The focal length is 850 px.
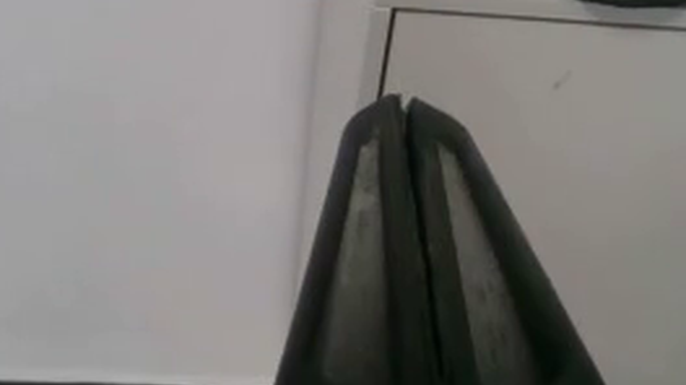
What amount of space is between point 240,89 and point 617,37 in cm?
26.6

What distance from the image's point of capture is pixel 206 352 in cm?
62.8

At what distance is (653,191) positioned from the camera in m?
0.294

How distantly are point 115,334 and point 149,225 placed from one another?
11.5 cm

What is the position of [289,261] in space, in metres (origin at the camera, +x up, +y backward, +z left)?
(-0.046, -0.575, 0.037)

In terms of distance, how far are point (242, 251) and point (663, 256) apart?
0.999 ft

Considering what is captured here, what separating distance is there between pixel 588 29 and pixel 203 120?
0.933 feet

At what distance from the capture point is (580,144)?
27.6 centimetres

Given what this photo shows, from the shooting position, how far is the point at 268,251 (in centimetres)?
56.0

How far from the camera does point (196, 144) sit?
1.631ft

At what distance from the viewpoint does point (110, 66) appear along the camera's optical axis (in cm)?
46.1

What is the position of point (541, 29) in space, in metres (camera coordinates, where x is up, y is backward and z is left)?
(0.047, -0.245, -0.057)

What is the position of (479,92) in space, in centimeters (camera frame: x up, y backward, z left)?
(3.1, -25.7, -4.1)

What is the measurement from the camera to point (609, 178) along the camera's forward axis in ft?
0.942

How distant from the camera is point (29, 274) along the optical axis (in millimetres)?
562

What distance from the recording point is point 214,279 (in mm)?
574
